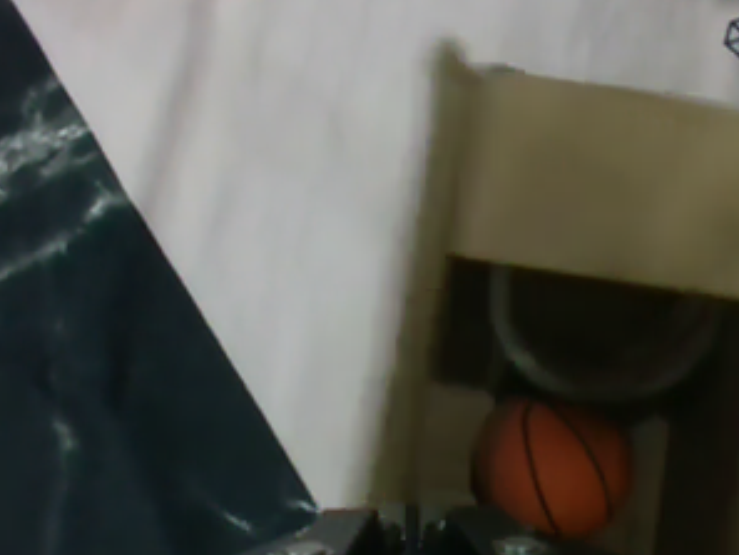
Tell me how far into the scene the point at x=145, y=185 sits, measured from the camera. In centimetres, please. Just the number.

47.5

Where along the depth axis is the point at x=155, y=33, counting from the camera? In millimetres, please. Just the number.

473

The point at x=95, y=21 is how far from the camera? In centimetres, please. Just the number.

47.5

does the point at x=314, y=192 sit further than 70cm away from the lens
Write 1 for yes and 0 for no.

0

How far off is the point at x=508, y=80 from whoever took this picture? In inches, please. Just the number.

12.6

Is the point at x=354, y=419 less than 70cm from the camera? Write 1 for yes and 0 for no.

1

